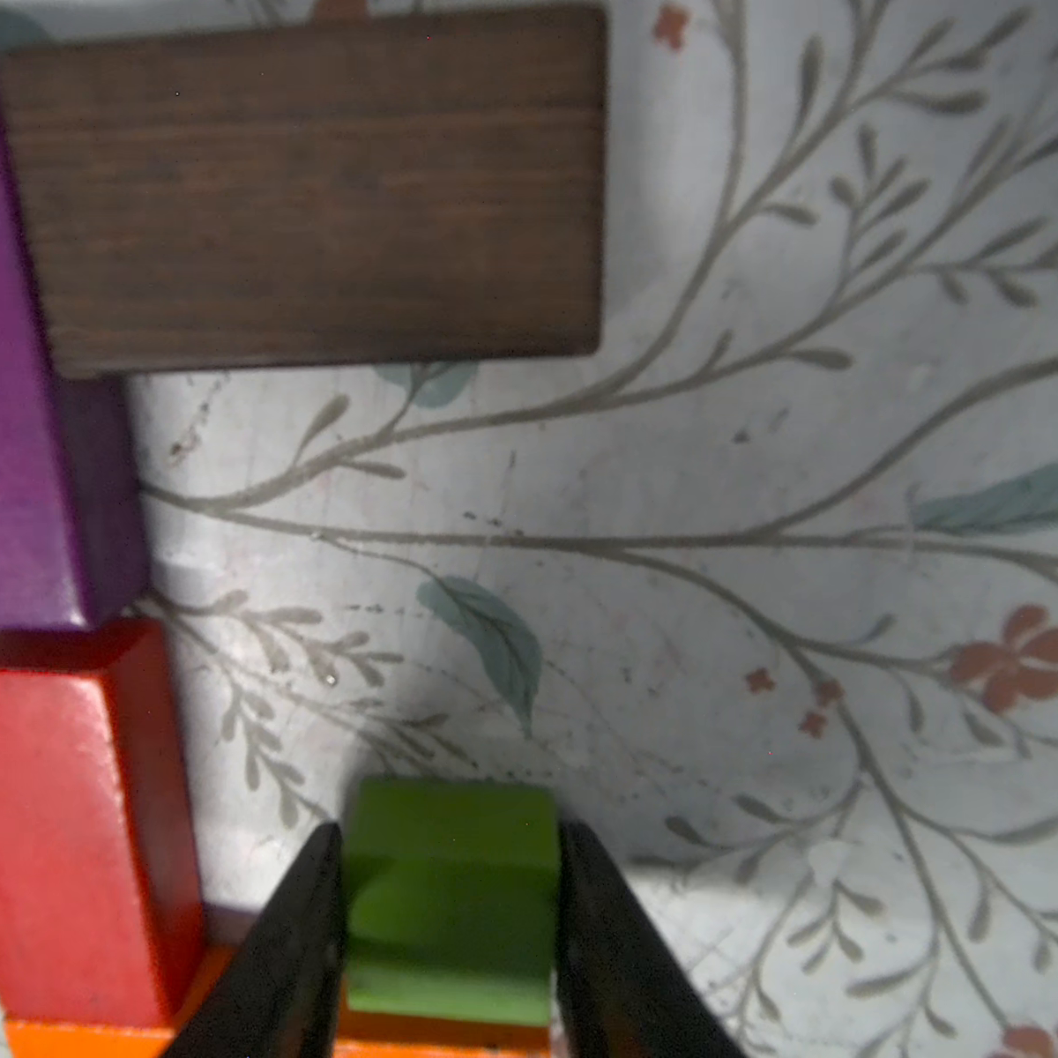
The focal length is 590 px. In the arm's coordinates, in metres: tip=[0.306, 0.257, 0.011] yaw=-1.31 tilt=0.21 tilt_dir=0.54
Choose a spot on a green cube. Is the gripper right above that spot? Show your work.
Green cube: pixel (451, 850)
Spot straight below the gripper: (462, 856)
Offset right in the picture ≈ 0.000 m
Offset up in the picture ≈ 0.010 m
Picture right, in the arm's axes = (cos(yaw), sin(yaw)) = (cos(-1.31), sin(-1.31)) = (0.258, -0.966)
Picture up, in the arm's axes = (-sin(yaw), cos(yaw)) = (0.966, 0.258)
Move = offset right * picture right + offset up * picture up = 0.000 * (0.258, -0.966) + 0.010 * (0.966, 0.258) = (0.010, 0.003) m
Target = tip + move = (0.306, 0.257) + (0.010, 0.003) = (0.316, 0.260) m
Distance to move = sqrt(0.010^2 + 0.003^2) = 0.010 m
Lined up (within 0.02 m)? 0.010 < 0.02, so yes
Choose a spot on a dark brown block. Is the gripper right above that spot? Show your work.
Dark brown block: pixel (316, 192)
Spot straight below the gripper: (462, 856)
Offset right in the picture ≈ -0.014 m
Offset up in the picture ≈ 0.088 m
Picture right, in the arm's axes = (cos(yaw), sin(yaw)) = (cos(-1.31), sin(-1.31)) = (0.258, -0.966)
Picture up, in the arm's axes = (-sin(yaw), cos(yaw)) = (0.966, 0.258)
Move = offset right * picture right + offset up * picture up = -0.014 * (0.258, -0.966) + 0.088 * (0.966, 0.258) = (0.081, 0.036) m
Target = tip + move = (0.306, 0.257) + (0.081, 0.036) = (0.387, 0.293) m
Distance to move = sqrt(0.081^2 + 0.036^2) = 0.089 m
Lined up (within 0.02 m)? 0.089 >= 0.02, so no
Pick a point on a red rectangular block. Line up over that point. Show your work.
Red rectangular block: pixel (46, 711)
Spot straight below the gripper: (462, 856)
Offset right in the picture ≈ -0.054 m
Offset up in the picture ≈ 0.030 m
Picture right, in the arm's axes = (cos(yaw), sin(yaw)) = (cos(-1.31), sin(-1.31)) = (0.258, -0.966)
Picture up, in the arm's axes = (-sin(yaw), cos(yaw)) = (0.966, 0.258)
Move = offset right * picture right + offset up * picture up = -0.054 * (0.258, -0.966) + 0.030 * (0.966, 0.258) = (0.015, 0.060) m
Target = tip + move = (0.306, 0.257) + (0.015, 0.060) = (0.321, 0.317) m
Distance to move = sqrt(0.015^2 + 0.060^2) = 0.062 m
Already lined up (within 0.02 m)? 0.062 >= 0.02, so no
